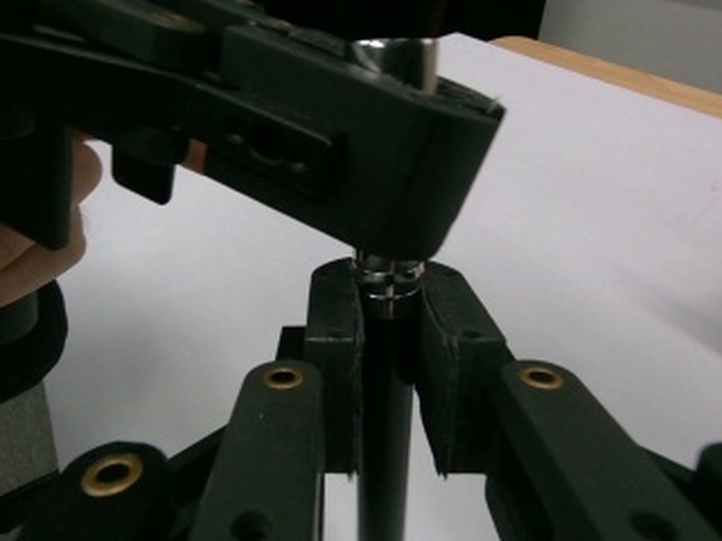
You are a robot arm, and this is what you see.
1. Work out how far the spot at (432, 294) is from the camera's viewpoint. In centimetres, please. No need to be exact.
Approx. 9 centimetres
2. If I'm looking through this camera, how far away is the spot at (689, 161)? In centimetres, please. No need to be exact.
Approx. 35 centimetres
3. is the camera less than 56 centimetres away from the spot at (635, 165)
Yes
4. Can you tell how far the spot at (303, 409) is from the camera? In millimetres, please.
Approx. 62 millimetres
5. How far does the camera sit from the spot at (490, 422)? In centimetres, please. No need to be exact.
Approx. 7 centimetres
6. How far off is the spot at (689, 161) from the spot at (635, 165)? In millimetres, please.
Approx. 39 millimetres
